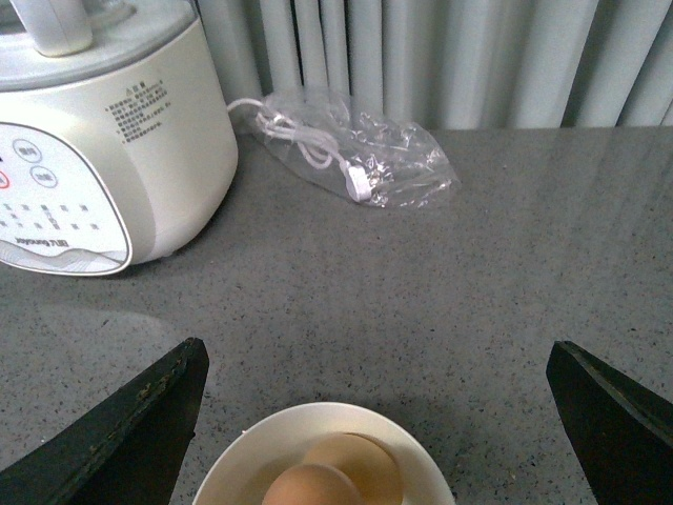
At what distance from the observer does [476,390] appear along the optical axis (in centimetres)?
26.4

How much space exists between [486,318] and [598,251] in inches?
5.00

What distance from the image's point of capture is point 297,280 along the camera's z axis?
34.6cm

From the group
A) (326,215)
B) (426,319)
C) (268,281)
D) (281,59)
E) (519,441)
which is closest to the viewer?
(519,441)

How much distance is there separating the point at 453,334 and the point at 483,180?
205mm

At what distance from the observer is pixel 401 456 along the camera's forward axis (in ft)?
0.654

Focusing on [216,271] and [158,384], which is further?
[216,271]

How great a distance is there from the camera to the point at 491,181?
1.419ft

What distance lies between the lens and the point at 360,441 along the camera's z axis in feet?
0.669

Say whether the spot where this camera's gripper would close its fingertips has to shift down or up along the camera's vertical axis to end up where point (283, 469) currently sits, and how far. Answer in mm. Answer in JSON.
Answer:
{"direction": "down", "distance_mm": 87}

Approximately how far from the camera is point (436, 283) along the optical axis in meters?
0.334

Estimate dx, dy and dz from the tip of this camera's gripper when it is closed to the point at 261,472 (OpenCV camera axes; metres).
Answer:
(-0.046, 0.086, 0.109)

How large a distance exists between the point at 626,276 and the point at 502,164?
18.0 cm

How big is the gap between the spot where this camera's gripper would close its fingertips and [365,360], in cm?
19.2

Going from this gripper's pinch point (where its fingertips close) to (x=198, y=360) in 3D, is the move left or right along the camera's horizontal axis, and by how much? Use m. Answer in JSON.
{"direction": "left", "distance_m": 0.039}

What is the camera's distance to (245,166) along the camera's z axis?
483 millimetres

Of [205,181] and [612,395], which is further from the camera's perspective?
[205,181]

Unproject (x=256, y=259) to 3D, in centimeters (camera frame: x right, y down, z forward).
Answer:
(-7.1, 0.1, 36.8)

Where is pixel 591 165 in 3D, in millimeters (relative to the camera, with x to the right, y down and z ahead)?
(271, -98, 442)

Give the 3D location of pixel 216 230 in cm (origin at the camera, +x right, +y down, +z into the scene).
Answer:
(-11.6, -2.6, 40.1)

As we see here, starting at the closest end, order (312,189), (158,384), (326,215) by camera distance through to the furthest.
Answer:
(158,384) < (326,215) < (312,189)

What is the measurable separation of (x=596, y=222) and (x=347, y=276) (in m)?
0.232

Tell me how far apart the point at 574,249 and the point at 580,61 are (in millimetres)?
269

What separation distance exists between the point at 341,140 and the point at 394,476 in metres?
0.325

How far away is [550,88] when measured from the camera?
1.570ft

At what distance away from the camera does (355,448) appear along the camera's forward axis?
200 millimetres
